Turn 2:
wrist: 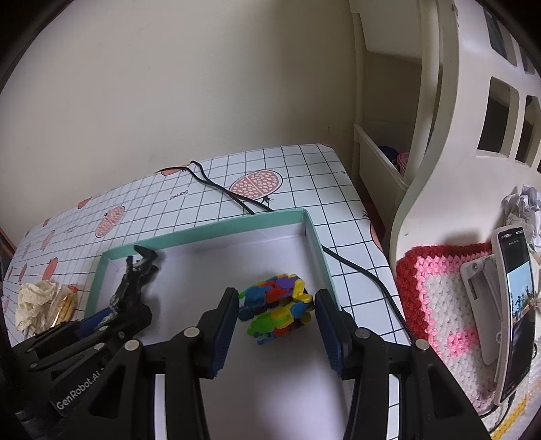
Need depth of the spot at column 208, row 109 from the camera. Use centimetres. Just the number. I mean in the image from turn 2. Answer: 31.9
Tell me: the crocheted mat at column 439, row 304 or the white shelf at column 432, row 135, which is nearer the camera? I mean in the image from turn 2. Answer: white shelf
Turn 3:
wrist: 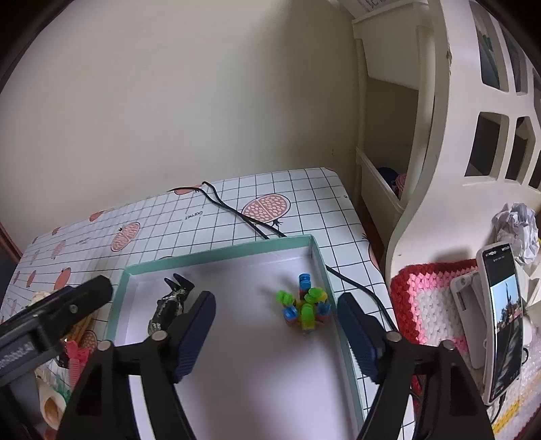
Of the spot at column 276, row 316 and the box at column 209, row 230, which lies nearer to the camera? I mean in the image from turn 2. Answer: spot at column 276, row 316
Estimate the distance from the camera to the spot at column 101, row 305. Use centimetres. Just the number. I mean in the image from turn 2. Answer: 15.5
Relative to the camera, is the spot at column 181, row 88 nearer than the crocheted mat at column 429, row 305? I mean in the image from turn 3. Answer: No
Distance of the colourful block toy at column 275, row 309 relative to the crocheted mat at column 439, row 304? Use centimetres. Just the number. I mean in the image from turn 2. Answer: 15.1
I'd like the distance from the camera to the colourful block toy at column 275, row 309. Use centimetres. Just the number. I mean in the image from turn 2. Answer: 11.6
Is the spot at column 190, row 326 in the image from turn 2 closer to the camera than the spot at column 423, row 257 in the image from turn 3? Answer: Yes
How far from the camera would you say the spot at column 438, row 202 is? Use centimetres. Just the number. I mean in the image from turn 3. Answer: 12.6
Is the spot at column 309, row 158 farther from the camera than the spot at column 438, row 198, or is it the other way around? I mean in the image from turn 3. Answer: spot at column 309, row 158
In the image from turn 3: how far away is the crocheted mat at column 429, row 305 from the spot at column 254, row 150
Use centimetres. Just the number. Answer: 39.6
